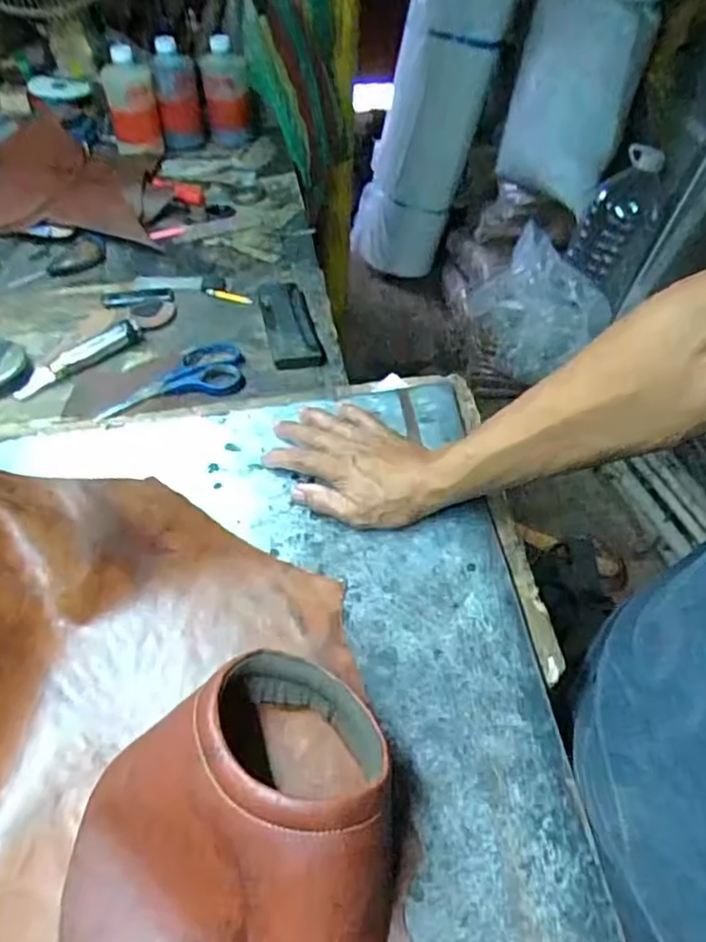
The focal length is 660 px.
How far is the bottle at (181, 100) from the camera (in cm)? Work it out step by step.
Edges: (166, 35), (188, 151)
Actual size ≈ 18.8 cm
Size in the image = √((188 − 166)² + (151 − 35)²) = 118 px
Depth = focal length × actual size ÷ size in the image = 660 × 18.8 ÷ 118 = 105.2 cm
